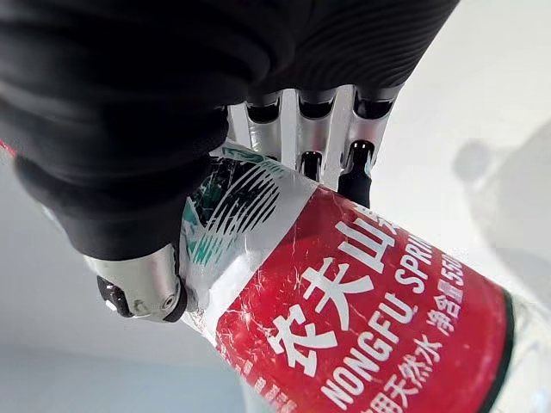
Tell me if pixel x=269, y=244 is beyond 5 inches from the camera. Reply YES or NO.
NO
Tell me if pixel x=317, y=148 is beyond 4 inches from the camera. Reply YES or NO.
YES
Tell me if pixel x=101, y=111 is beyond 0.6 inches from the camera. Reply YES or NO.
YES
